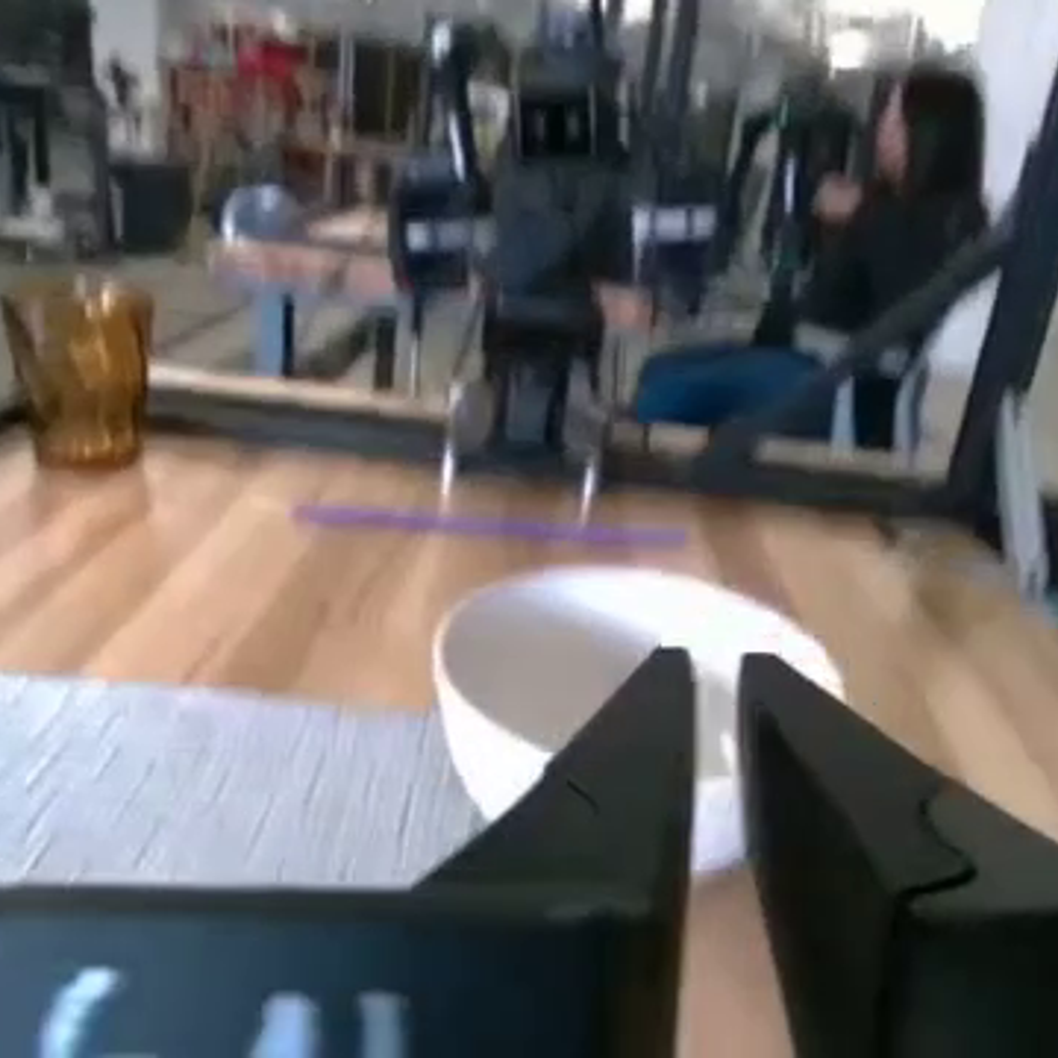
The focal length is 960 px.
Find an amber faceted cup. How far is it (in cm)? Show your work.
Position in the image: (80, 321)
Edge pixels: (76, 277), (76, 465)
Size in the image = 465 - 277 = 188 px
Real size: about 12.6 cm
Distance from the camera = focal length * real size / size in the image = 960 * 12.6 / 188 = 64.3 cm
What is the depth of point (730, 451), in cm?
78.0
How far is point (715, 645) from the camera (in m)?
0.412
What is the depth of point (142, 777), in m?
0.373
